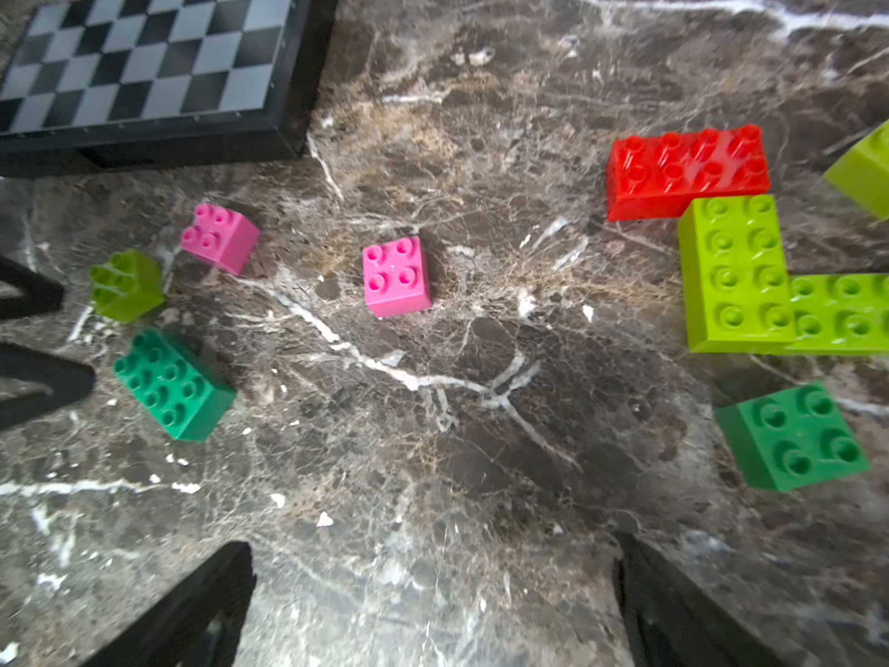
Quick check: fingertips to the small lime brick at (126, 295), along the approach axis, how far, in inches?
6.1 inches
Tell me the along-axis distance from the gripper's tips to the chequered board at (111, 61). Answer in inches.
10.8 inches
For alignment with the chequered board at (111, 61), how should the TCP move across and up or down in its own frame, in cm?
24.2 centimeters to the left, 13.9 centimeters up
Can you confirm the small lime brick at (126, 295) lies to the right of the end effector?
no
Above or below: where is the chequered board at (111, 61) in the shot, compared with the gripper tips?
above
